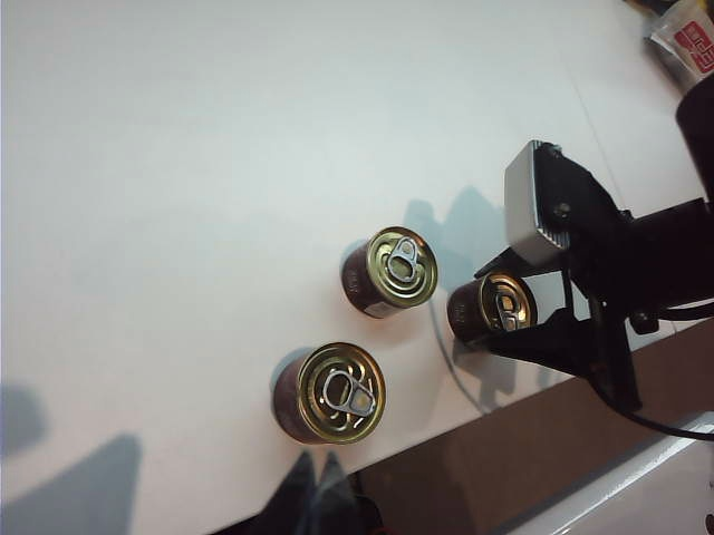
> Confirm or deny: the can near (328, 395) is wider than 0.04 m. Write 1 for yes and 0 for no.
1
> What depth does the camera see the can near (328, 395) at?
0.268 m
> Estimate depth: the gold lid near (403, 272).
0.319 m
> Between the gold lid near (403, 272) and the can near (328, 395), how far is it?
0.093 m
